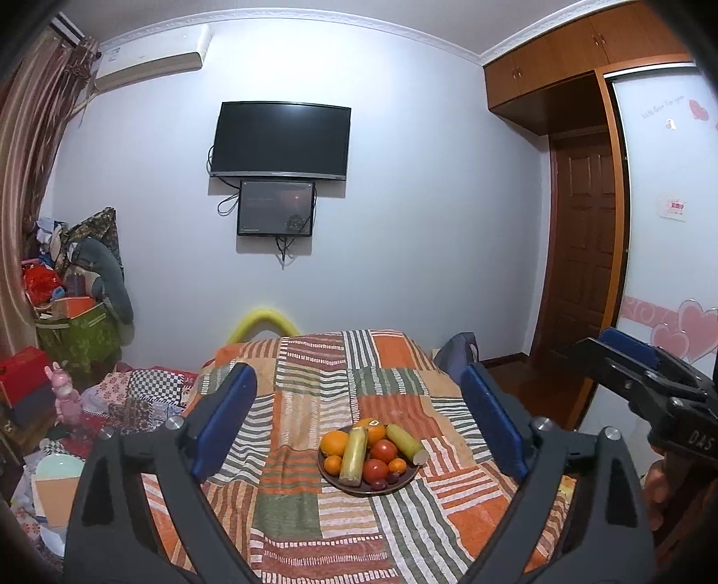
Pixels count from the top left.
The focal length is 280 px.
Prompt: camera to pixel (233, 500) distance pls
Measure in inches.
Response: 11.8

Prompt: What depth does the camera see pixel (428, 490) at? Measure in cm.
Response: 36.5

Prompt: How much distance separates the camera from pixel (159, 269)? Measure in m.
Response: 1.236

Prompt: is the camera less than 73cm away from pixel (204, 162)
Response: No.

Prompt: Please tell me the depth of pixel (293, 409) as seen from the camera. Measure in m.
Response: 0.585

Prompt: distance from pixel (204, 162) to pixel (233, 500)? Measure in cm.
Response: 149.1

